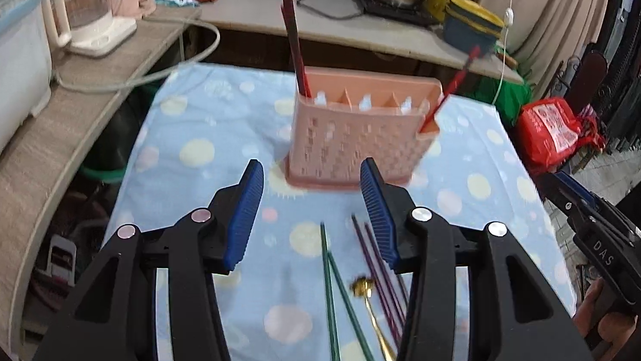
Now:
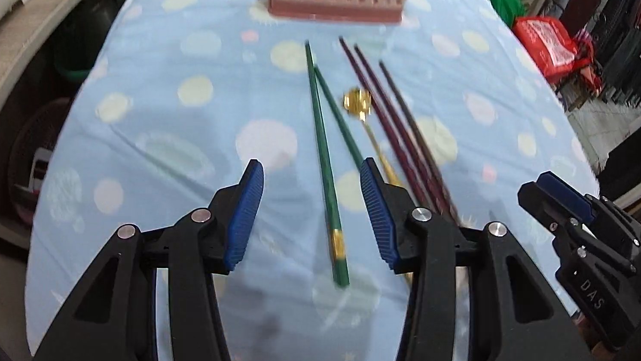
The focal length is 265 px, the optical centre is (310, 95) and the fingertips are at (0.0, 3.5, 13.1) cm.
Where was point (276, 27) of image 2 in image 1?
[293, 201]
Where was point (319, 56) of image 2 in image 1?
[333, 238]
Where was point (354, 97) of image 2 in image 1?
[360, 285]
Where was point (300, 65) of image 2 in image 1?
[315, 248]
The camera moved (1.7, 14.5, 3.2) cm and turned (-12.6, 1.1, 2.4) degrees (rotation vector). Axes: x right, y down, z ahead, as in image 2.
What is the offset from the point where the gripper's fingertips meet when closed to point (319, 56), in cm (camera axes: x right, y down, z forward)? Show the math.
In image 1: (333, 238)
Lens distortion: too large to triangulate
Depth ≈ 28.1 cm
Right of the camera = (x − centre x) × depth ÷ focal length = (319 − 310) × 28.1 ÷ 265 = 1.0 cm
Down from the camera = (y − centre y) × depth ÷ focal length = (56 − 95) × 28.1 ÷ 265 = -4.1 cm
Offset = (right, down, depth) − fingertips = (1.0, -4.1, 28.1) − (0.0, 3.5, 13.1) = (1.0, -7.6, 15.0) cm
Would the fingertips close on that exact spot? no
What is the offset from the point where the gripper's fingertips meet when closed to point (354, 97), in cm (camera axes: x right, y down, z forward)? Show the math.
In image 1: (360, 285)
Lens distortion: too large to triangulate
Depth ≈ 23.7 cm
Right of the camera = (x − centre x) × depth ÷ focal length = (354 − 310) × 23.7 ÷ 265 = 3.9 cm
Down from the camera = (y − centre y) × depth ÷ focal length = (97 − 95) × 23.7 ÷ 265 = 0.2 cm
Offset = (right, down, depth) − fingertips = (3.9, 0.2, 23.7) − (0.0, 3.5, 13.1) = (3.9, -3.3, 10.6) cm
Would the fingertips close on that exact spot? no
